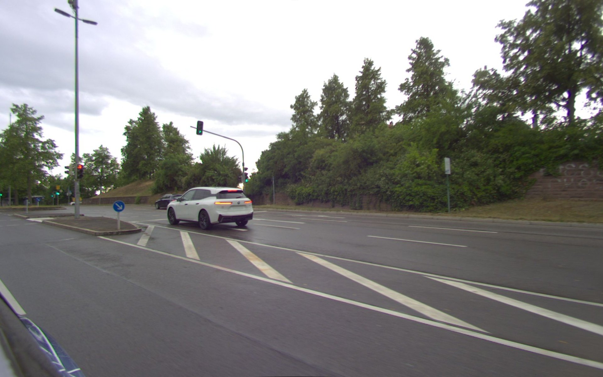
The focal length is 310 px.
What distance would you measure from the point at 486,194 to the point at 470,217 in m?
3.40

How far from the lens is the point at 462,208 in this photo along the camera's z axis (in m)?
16.5

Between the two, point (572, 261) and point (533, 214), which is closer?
point (572, 261)

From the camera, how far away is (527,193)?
53.2 feet

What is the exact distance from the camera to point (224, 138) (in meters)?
26.0

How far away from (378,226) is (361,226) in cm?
76

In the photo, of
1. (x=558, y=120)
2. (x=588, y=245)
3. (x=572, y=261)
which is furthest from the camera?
(x=558, y=120)

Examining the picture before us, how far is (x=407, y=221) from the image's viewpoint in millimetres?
14650

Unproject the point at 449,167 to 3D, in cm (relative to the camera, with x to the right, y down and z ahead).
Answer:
(863, -112, 1774)

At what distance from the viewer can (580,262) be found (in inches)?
247

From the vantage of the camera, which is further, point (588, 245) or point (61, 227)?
point (61, 227)

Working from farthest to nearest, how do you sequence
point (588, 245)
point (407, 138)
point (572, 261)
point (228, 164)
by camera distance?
1. point (228, 164)
2. point (407, 138)
3. point (588, 245)
4. point (572, 261)

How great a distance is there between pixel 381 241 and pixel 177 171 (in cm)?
3921

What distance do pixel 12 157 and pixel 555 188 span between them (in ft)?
163

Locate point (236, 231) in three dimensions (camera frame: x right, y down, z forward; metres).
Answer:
(-2.35, 1.64, 12.19)

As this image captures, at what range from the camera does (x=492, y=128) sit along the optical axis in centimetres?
1862

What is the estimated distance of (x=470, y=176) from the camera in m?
16.7

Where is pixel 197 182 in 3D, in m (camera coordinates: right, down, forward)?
(-12.62, -0.58, 39.93)

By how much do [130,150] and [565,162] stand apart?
66319mm

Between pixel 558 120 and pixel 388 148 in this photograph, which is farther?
pixel 388 148

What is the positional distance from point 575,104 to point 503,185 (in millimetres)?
5506

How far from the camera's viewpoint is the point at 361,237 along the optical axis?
990 cm

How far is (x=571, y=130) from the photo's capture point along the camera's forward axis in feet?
48.6
